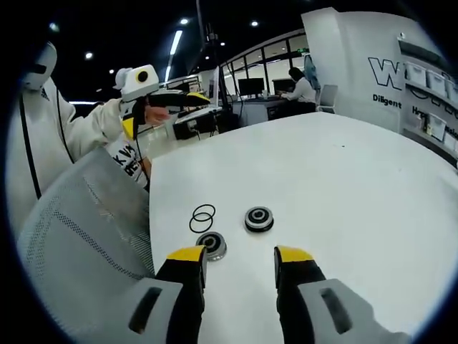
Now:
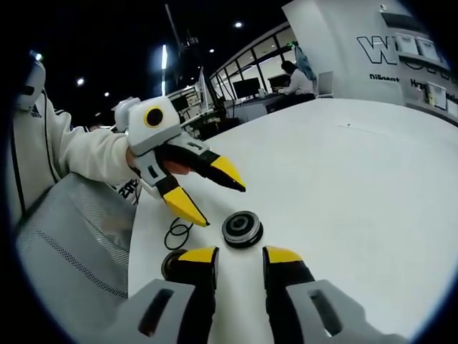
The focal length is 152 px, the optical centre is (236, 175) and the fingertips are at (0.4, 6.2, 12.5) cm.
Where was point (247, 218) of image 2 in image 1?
[264, 212]
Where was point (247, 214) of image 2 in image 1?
[263, 209]
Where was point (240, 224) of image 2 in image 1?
[259, 215]
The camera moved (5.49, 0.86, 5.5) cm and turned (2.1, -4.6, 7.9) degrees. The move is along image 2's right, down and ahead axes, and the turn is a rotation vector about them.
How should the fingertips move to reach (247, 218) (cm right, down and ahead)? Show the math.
Same point in image 1: (264, 212)
Lens distortion: small
With the camera's turn undone = (264, 212) rotated by (-2.1, 4.6, -7.9) degrees = (283, 214)
Shift in x = 283 - 247 = 36 px
Pixels from centre = 283 - 236 = 47 px
Depth = (focal length · move right - pixels from centre · move ahead) / shift = (152 · 5.49 - 47 · 5.5) / 36 = (834.48 - 258.5) / 36 = 575.98 / 36 = 16.0 cm
Right of the camera ≈ 1.1 cm
Down from the camera ≈ 4.7 cm
From the fingertips = (right, down, depth) - fingertips = (1.1, 4.7, 16.0) - (0.4, 6.2, 12.5) = (0.7, -1.5, 3.5) cm
If I closed now, would that point be between the fingertips? no
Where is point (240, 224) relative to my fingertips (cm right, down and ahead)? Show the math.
Same point in image 1: (259, 215)
Lens distortion: small
With the camera's turn undone = (259, 215) rotated by (-2.1, 4.6, -7.9) degrees = (278, 217)
Shift in x = 278 - 240 = 38 px
Pixels from centre = 278 - 236 = 42 px
Depth = (focal length · move right - pixels from centre · move ahead) / shift = (152 · 5.49 - 42 · 5.5) / 38 = (834.48 - 231) / 38 = 603.48 / 38 = 15.9 cm
Right of the camera ≈ 0.4 cm
Down from the camera ≈ 5.3 cm
From the fingertips = (right, down, depth) - fingertips = (0.4, 5.3, 15.9) - (0.4, 6.2, 12.5) = (0.0, -0.9, 3.4) cm
If I closed now, would that point be between the fingertips? no
